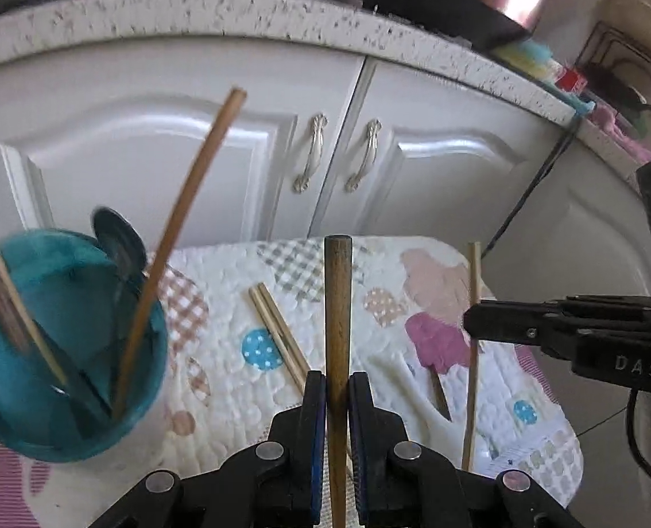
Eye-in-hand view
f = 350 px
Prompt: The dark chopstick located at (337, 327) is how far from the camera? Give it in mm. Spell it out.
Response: one hundred three millimetres

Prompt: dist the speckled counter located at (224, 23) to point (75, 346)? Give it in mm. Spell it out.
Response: two hundred sixty-seven millimetres

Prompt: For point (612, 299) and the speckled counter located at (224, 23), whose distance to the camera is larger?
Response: the speckled counter located at (224, 23)

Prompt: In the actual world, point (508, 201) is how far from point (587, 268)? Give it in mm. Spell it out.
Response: two hundred millimetres

